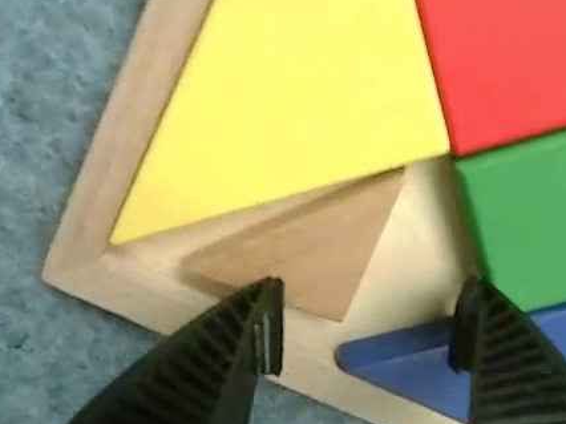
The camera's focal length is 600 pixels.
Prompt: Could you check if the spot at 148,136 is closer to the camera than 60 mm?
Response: Nope

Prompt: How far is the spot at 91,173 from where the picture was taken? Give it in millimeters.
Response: ~112 mm

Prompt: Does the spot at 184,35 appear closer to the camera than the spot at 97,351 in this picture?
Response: Yep

